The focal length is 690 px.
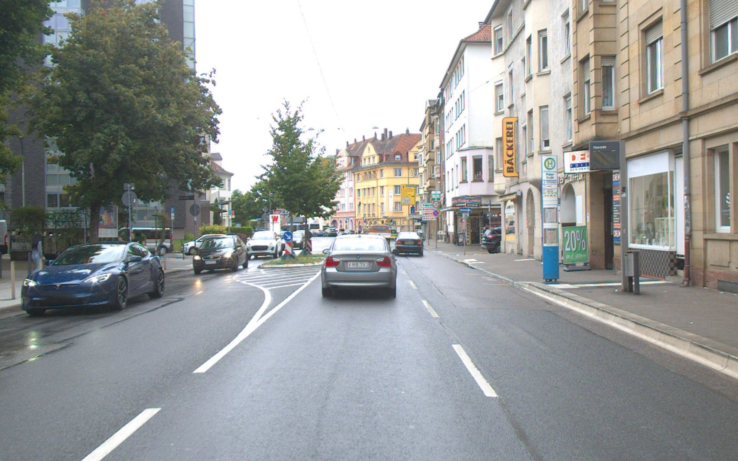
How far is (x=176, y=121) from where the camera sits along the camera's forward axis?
2870 cm

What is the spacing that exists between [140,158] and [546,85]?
60.9ft

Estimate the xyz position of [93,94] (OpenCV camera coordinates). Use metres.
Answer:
(-11.40, -5.38, 28.95)

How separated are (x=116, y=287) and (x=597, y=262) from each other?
16598mm

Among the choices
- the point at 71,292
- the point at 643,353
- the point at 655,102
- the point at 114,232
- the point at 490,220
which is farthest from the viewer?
the point at 490,220

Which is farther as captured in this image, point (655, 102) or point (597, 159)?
point (655, 102)

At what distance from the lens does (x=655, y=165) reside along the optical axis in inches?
751

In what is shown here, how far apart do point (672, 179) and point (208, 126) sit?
73.3 feet

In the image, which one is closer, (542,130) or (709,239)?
(709,239)

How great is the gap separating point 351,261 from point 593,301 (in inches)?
202

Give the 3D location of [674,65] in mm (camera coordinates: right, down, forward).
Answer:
(7802, -4027, 17471)

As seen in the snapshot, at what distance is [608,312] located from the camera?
41.7 ft

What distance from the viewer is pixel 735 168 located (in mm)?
14725

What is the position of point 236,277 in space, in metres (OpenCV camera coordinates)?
(-4.66, 1.59, 24.50)

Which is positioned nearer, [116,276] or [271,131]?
[116,276]

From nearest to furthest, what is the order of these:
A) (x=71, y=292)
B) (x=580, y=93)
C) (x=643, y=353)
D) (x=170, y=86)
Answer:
1. (x=643, y=353)
2. (x=71, y=292)
3. (x=580, y=93)
4. (x=170, y=86)

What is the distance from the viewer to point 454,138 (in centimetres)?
6526

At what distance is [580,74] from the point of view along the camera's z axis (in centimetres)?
2326

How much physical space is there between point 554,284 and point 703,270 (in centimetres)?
361

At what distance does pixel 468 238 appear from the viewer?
57.3 m

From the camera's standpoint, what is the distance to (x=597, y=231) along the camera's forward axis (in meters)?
24.5

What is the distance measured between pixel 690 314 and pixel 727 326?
57.0 inches

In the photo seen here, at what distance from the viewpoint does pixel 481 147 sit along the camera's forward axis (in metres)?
55.9
